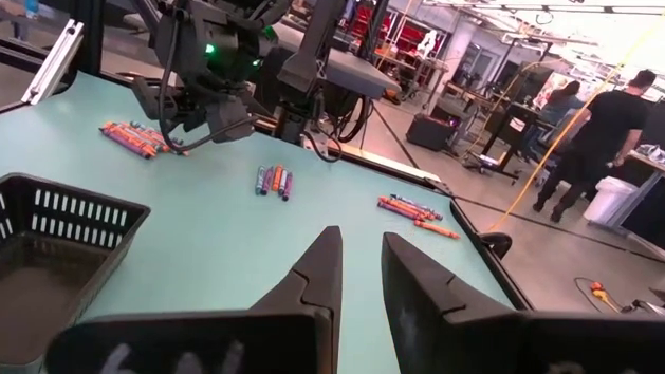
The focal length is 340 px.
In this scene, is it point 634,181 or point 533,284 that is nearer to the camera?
point 533,284

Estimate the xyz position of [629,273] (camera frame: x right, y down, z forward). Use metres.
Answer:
(2.792, 0.810, 3.168)

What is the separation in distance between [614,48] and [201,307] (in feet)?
15.988

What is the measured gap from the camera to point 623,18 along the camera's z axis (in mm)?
3552

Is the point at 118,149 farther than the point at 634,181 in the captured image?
No

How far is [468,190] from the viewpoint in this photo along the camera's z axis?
3537mm

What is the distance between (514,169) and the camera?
440.6 cm

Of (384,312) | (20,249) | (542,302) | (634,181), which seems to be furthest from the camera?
(634,181)

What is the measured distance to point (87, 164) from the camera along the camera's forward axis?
421mm

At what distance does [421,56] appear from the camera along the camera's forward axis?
180.94 inches

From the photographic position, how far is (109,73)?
0.628 m

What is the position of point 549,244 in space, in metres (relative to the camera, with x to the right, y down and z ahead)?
(1.978, 0.526, 3.091)

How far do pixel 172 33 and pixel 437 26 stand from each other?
4.732 m

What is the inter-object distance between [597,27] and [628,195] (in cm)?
190.0

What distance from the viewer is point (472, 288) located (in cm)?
6.8

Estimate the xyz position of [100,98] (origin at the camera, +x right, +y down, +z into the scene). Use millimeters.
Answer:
(-388, -148, 573)

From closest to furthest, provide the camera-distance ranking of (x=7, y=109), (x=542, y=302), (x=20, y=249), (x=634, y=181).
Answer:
(x=20, y=249) < (x=7, y=109) < (x=542, y=302) < (x=634, y=181)

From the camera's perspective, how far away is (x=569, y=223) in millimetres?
3858

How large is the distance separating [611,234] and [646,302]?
188.6cm

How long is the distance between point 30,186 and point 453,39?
16.067ft

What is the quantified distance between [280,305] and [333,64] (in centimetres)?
103.0

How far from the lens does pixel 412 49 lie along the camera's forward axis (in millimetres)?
4545

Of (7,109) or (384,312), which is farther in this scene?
(7,109)
